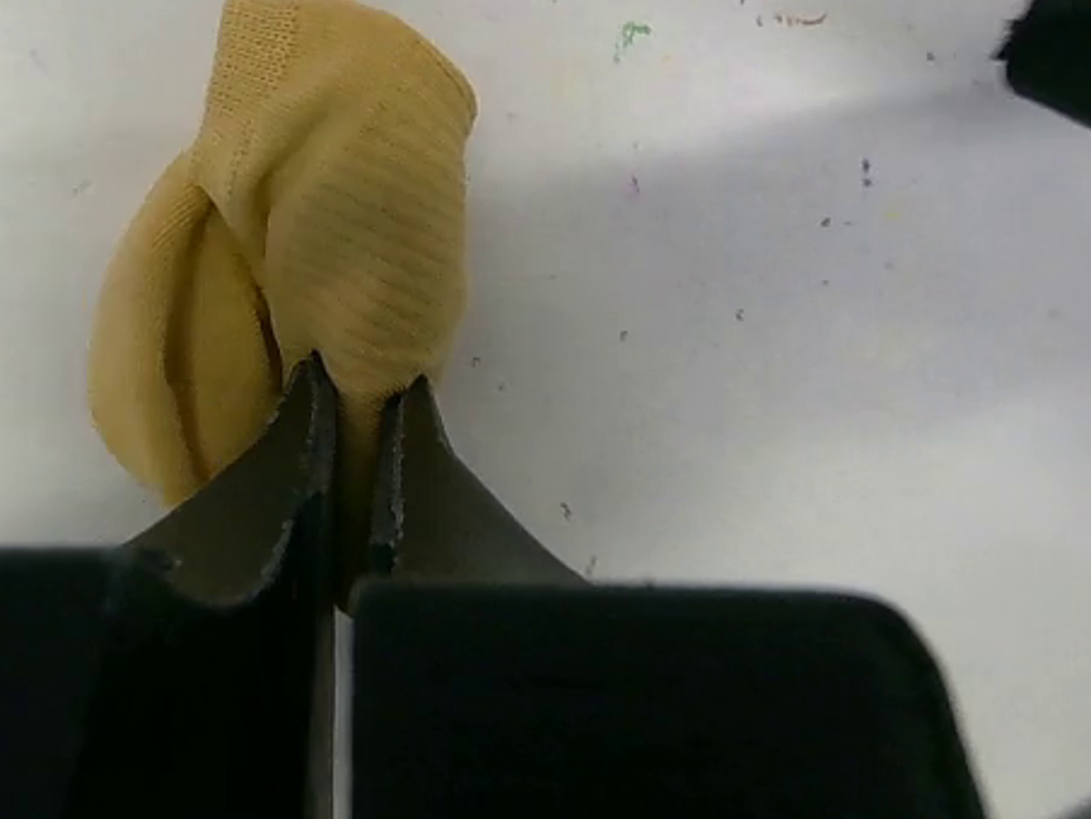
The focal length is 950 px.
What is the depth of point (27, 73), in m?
0.145
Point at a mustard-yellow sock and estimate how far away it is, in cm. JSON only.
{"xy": [300, 235], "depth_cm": 13.1}
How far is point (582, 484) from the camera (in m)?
0.187
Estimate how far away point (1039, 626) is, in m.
0.242
